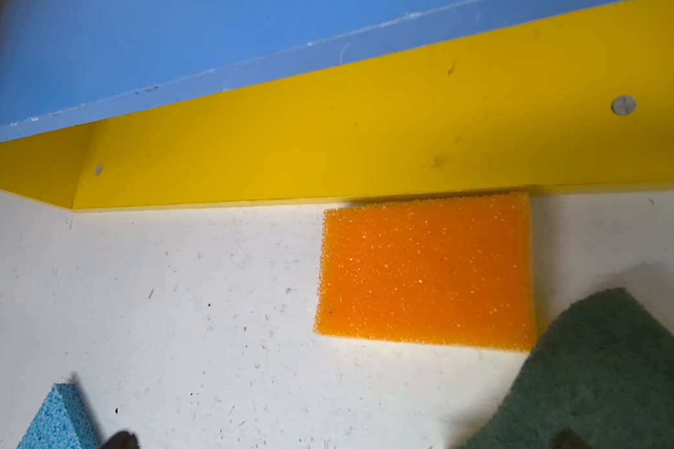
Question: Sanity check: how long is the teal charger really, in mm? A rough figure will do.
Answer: No teal charger in view

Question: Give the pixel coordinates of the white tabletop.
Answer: <228, 360>

